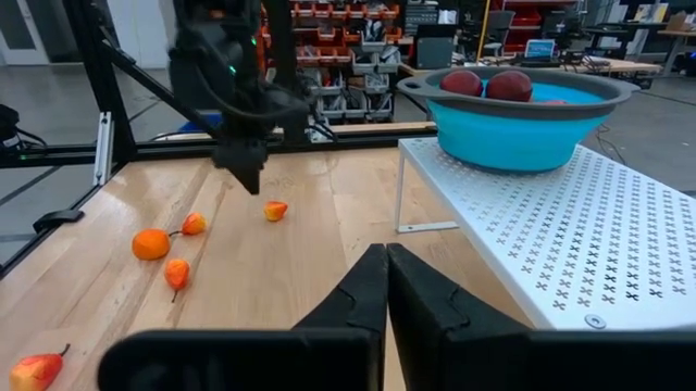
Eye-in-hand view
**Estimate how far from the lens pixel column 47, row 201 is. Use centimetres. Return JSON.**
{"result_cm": 237.0}

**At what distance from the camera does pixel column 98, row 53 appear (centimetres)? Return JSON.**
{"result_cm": 64.9}

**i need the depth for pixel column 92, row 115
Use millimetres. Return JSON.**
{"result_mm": 3430}

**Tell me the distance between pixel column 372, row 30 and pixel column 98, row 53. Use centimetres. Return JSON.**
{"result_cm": 189.0}

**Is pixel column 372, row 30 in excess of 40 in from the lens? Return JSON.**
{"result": true}

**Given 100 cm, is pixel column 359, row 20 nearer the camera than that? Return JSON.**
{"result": false}

